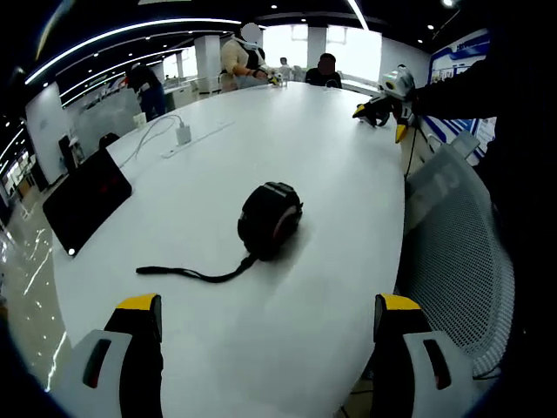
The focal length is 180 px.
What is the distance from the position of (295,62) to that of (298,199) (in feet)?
17.510

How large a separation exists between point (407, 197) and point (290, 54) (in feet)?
17.405

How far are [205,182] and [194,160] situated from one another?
0.114m

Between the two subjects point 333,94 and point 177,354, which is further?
point 333,94

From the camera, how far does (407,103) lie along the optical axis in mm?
294

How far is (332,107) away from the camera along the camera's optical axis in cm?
83.3

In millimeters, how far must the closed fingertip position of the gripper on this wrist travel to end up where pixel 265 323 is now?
96

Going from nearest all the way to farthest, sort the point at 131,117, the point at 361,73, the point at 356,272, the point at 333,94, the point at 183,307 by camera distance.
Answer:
the point at 183,307, the point at 356,272, the point at 131,117, the point at 333,94, the point at 361,73

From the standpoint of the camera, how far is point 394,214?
0.300 meters

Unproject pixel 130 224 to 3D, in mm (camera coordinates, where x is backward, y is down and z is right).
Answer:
(-281, 23, -282)

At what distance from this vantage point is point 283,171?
15.22 inches

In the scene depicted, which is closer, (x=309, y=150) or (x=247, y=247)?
(x=247, y=247)

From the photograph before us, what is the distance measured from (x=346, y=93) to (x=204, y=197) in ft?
5.302

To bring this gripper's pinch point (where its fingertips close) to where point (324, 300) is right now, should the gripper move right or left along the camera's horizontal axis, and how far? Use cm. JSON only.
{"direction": "right", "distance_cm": 5.8}

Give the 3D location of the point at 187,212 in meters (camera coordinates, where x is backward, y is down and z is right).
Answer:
(-0.303, 0.001, -0.153)

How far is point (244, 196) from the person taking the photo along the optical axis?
13.08 inches

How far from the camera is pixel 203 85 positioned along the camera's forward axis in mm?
4428

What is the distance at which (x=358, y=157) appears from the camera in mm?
443

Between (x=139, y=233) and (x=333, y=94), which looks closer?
(x=139, y=233)

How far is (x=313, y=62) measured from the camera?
3.459m

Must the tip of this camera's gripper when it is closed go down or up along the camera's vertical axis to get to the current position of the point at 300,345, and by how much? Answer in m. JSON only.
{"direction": "down", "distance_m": 0.090}

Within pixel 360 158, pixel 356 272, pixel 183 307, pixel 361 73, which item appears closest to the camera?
pixel 183 307

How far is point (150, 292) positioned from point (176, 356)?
0.321 feet

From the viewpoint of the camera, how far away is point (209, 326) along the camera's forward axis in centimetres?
17.5

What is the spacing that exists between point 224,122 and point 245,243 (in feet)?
1.904

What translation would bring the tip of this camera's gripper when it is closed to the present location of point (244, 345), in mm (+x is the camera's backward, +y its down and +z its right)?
(-48, 88, -36)

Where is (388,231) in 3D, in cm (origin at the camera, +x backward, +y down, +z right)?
(-27.4, 3.3, 19.9)
